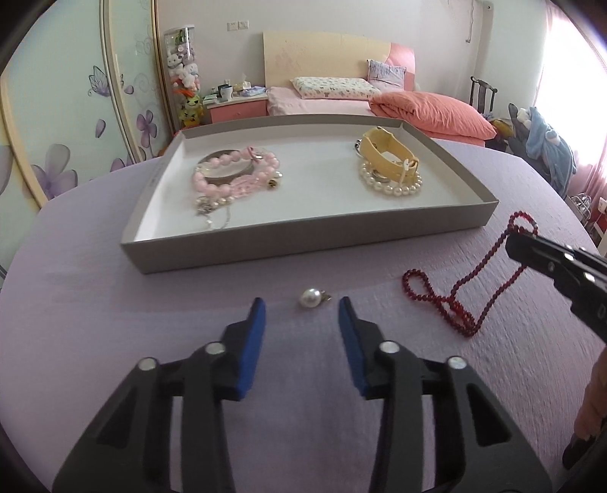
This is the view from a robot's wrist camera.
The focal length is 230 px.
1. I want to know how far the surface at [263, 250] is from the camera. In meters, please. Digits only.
0.151
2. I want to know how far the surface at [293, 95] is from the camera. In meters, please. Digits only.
1.473
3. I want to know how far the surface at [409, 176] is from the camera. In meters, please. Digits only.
0.210
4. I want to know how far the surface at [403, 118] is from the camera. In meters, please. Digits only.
1.052
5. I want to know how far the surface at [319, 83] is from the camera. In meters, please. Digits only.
1.443
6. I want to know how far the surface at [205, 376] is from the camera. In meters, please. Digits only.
0.061
